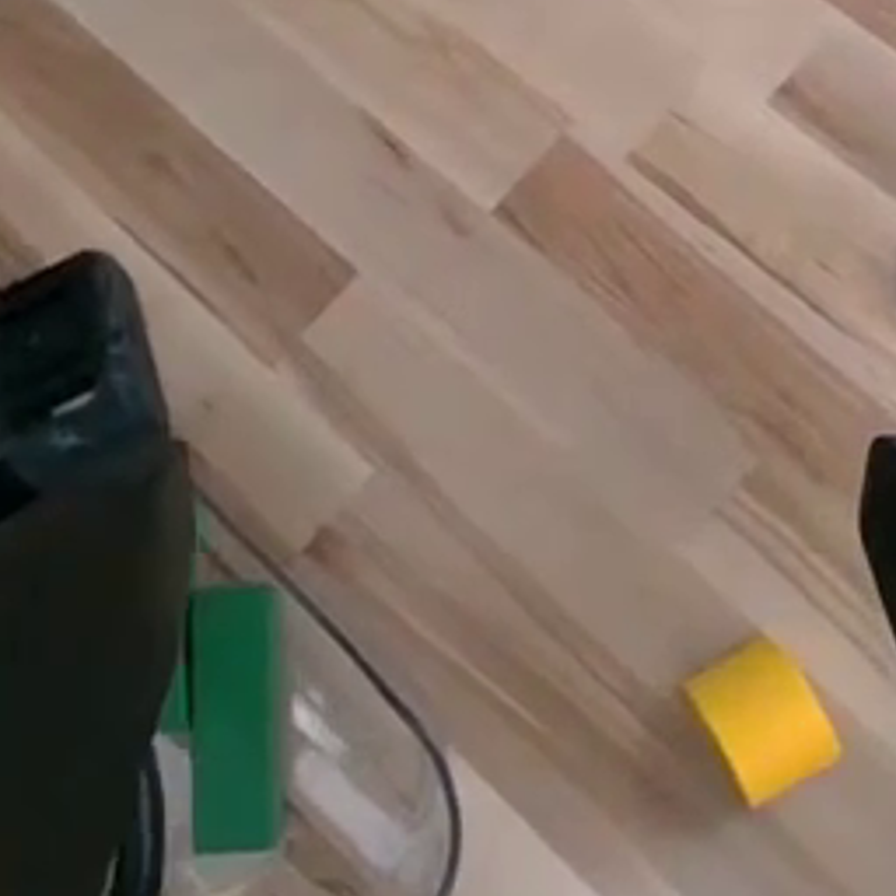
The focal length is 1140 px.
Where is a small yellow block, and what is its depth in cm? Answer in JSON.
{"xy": [768, 719], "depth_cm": 31.4}
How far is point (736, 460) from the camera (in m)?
0.354
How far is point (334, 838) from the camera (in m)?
0.336
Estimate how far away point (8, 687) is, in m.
0.070
